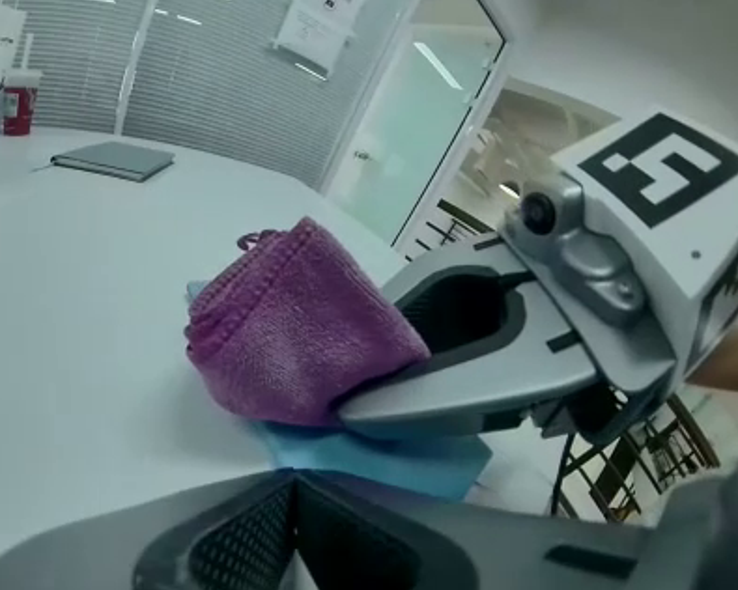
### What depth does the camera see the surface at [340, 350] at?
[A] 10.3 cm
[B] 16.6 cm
A

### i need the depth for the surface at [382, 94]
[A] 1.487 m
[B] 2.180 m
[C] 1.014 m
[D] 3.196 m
B

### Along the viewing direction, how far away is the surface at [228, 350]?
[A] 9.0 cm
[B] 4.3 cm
A

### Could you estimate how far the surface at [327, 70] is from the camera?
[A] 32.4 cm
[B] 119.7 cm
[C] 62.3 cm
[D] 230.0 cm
B

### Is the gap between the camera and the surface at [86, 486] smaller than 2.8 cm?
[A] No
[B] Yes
A

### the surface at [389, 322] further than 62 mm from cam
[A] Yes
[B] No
A

